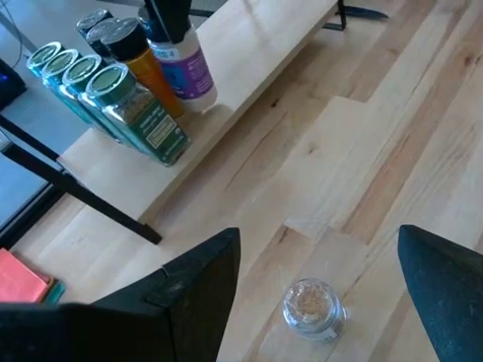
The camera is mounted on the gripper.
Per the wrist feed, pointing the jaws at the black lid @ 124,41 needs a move up.
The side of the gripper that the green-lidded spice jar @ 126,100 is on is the left.
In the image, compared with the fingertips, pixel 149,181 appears higher.
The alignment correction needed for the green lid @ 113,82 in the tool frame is 16.4 centimetres left and 4.2 centimetres up.
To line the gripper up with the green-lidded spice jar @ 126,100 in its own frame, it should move 15.7 centimetres left and 2.6 centimetres up.
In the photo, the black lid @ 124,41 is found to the left of the gripper.
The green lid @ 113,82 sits 28.9 centimetres from the camera.
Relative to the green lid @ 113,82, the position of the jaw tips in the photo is lower.
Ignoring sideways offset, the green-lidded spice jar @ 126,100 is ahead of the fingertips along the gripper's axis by 21.0 centimetres.
